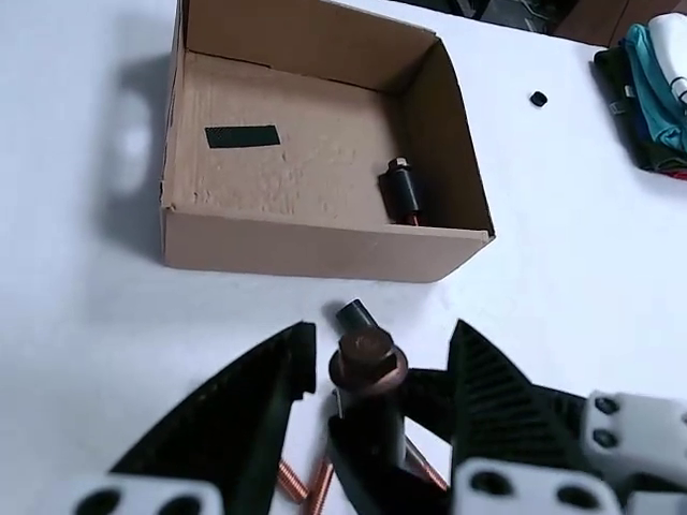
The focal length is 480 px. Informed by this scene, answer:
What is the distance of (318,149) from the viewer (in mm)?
381

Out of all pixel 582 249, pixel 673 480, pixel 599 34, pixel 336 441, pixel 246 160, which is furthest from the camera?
pixel 599 34

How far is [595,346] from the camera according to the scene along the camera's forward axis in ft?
1.234

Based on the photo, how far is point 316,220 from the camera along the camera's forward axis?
263 millimetres

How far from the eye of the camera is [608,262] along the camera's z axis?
42.9 centimetres

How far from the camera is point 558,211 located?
0.440 meters

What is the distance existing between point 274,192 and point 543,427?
0.282 metres

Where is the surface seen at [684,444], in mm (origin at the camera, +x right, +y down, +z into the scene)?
(77, 43, 109)

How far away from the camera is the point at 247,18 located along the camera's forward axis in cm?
35.9

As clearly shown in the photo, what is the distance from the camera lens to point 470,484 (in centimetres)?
7.4

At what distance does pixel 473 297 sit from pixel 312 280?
124 mm

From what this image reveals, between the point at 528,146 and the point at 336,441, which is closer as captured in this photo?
the point at 336,441

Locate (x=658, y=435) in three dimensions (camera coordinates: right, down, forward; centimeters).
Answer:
(7.4, 4.2, 11.4)

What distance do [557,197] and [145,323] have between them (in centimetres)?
36.8

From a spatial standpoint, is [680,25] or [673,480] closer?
[673,480]

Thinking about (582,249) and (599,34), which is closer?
(582,249)

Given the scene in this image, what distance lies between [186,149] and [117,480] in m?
0.296

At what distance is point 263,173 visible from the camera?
352 mm

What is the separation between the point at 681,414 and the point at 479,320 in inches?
9.30

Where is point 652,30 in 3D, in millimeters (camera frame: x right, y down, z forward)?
(354, -260, 554)

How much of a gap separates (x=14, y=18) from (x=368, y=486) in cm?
40.7

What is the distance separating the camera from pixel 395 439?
0.139 meters

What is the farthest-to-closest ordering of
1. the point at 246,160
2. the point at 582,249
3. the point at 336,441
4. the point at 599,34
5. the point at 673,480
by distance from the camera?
the point at 599,34, the point at 582,249, the point at 246,160, the point at 336,441, the point at 673,480
